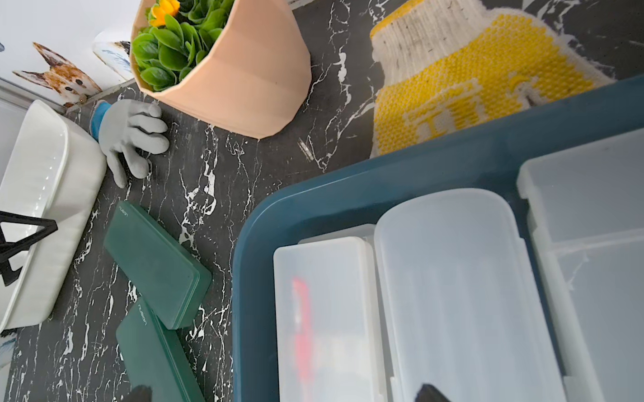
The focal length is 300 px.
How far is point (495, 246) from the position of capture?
17.2 cm

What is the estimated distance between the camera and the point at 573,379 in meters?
0.147

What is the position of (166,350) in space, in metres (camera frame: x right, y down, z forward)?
(-0.169, 0.152, 0.299)

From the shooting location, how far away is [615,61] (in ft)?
0.703

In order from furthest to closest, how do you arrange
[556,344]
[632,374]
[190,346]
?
1. [190,346]
2. [556,344]
3. [632,374]

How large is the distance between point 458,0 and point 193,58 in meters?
0.201

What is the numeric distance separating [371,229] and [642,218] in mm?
118

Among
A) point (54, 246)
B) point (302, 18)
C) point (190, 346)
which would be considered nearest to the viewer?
point (190, 346)

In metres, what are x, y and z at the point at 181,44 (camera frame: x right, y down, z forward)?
(-0.108, -0.110, 0.229)

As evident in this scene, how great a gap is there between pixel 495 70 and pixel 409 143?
69mm

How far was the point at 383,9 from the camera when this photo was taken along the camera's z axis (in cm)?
29.9

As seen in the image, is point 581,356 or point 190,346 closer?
point 581,356

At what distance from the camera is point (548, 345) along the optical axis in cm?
15.5

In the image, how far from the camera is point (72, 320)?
435 mm

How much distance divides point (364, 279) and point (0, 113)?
0.831 meters

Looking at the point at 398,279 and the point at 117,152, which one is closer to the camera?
the point at 398,279

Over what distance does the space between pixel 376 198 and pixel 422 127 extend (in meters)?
0.081

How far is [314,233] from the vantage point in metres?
0.230

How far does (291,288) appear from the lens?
0.210 m

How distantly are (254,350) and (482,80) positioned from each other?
9.49 inches

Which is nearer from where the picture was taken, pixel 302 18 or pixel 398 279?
pixel 398 279

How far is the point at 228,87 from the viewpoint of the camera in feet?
0.756

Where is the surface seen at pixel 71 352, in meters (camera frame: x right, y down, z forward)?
(-0.398, 0.224, 0.418)
